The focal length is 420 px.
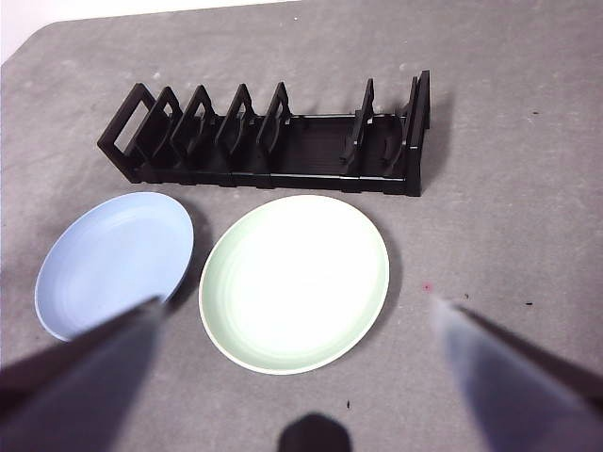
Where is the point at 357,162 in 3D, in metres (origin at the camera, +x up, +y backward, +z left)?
(0.073, -0.500, -0.057)

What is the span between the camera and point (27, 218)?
61.7 centimetres

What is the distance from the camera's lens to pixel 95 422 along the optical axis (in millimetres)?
95

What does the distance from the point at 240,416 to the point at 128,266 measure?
0.784 feet

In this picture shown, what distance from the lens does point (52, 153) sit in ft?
2.26

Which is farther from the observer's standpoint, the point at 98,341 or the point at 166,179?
the point at 166,179

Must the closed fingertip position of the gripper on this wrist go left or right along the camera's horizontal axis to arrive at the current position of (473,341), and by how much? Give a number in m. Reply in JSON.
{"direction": "right", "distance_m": 0.043}

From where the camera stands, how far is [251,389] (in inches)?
15.87

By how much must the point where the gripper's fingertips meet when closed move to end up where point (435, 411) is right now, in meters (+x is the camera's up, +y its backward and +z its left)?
(-0.127, -0.233, -0.105)

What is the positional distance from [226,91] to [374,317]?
45.4 cm

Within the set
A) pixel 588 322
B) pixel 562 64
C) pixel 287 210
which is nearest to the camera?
pixel 588 322

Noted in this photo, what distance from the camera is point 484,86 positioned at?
0.55 meters

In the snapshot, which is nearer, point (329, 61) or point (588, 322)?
point (588, 322)

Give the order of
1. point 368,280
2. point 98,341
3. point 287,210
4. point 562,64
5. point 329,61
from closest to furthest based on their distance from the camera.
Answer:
point 98,341 < point 368,280 < point 287,210 < point 562,64 < point 329,61

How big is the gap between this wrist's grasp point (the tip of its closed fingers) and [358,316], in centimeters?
30.5

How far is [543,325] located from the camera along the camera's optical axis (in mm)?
374

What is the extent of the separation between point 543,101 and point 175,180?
0.47 meters

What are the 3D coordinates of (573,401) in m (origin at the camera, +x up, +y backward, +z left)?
(-0.033, -0.080, -0.050)

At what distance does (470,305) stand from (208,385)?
10.32 inches

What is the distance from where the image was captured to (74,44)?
35.03 inches

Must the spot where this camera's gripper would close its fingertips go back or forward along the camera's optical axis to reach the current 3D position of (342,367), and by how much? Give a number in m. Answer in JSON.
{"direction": "forward", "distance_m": 0.271}

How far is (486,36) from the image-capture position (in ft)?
1.97

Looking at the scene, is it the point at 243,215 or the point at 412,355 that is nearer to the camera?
the point at 412,355

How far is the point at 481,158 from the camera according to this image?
48.8cm

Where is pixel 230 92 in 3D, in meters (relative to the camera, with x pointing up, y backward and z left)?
(0.209, -0.672, 0.124)

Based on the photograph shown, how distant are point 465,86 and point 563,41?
0.468 ft

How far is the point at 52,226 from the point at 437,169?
0.52 metres
